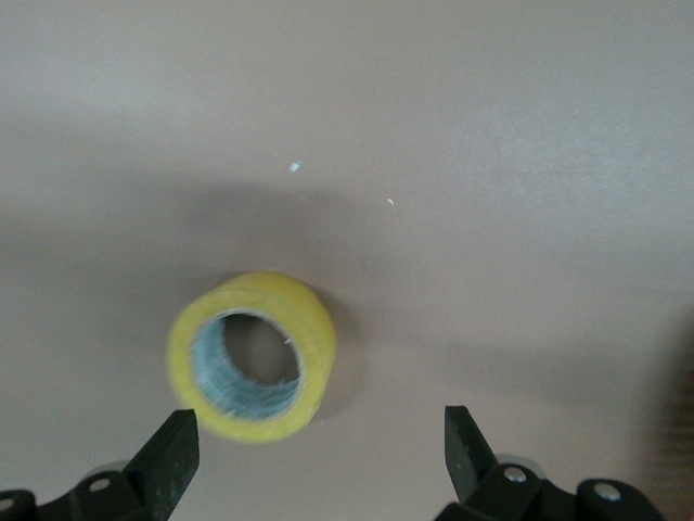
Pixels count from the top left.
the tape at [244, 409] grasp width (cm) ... 11.3
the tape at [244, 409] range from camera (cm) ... 28.8
